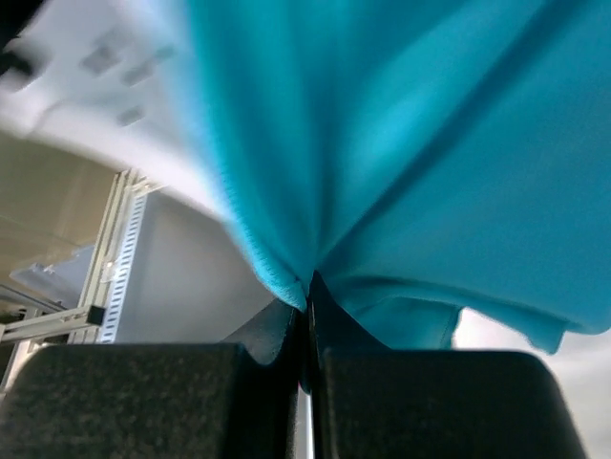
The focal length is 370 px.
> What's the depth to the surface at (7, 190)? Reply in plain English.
The surface at (7, 190) sits about 1251 millimeters away.
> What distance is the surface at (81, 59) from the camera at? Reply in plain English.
About 167 millimeters from the camera.
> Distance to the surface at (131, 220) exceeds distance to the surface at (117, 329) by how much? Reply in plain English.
That's about 110 millimeters.
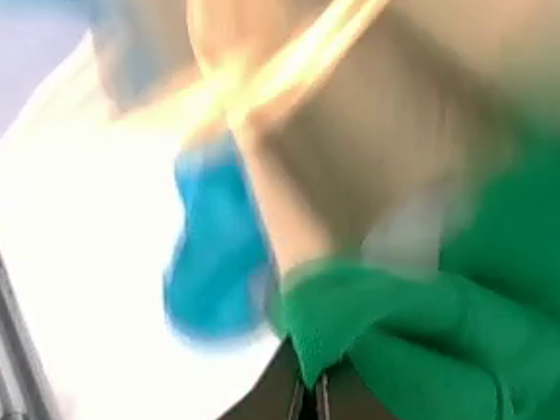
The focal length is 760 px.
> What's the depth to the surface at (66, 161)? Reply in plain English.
The surface at (66, 161) sits about 734 millimeters away.
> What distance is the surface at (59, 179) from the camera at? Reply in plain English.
About 738 millimeters from the camera.
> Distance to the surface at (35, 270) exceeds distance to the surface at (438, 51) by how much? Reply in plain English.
That's about 307 millimeters.
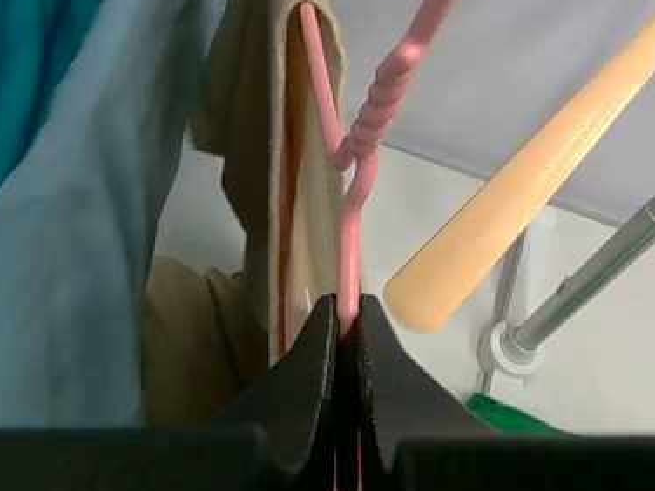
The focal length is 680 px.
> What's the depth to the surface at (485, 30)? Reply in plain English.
The surface at (485, 30) sits about 622 millimeters away.
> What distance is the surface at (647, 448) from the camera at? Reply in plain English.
About 34 millimeters from the camera.
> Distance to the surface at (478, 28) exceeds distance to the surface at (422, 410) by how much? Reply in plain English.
That's about 536 millimeters.
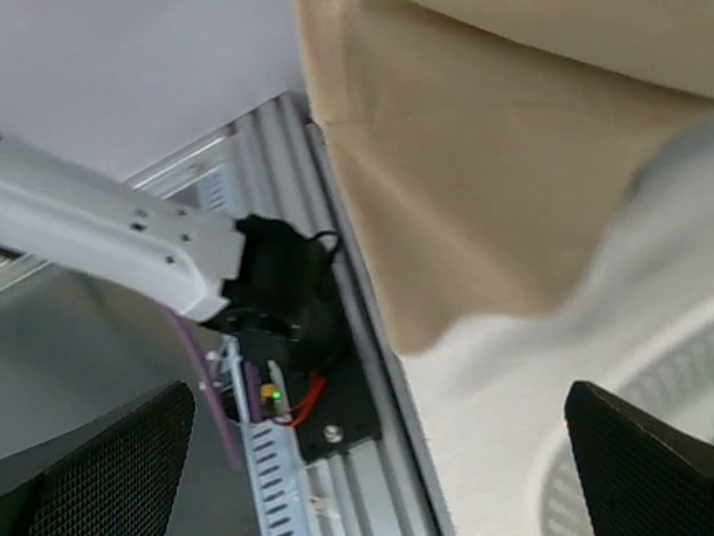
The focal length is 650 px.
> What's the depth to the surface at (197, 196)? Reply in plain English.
The surface at (197, 196) sits about 712 millimeters away.
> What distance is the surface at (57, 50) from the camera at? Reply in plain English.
About 625 millimeters from the camera.
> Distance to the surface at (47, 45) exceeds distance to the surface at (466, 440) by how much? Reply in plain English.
That's about 152 millimeters.
